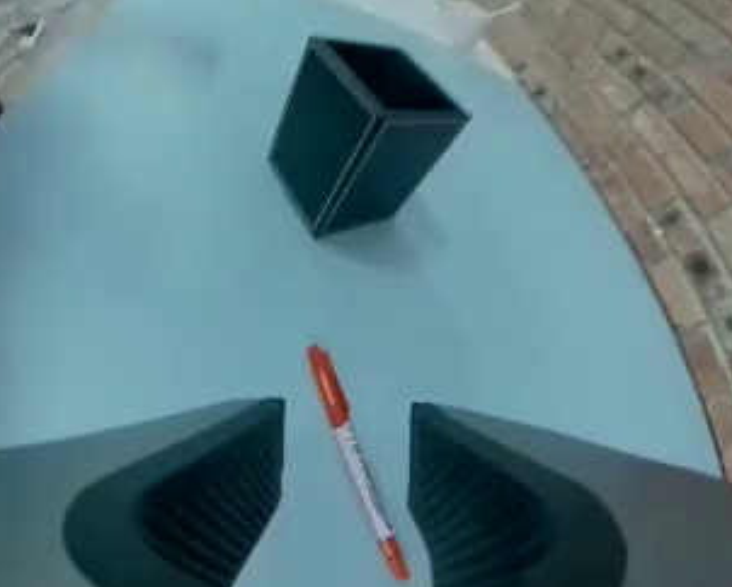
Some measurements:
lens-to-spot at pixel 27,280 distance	0.15 meters
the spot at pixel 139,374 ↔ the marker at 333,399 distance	0.10 meters
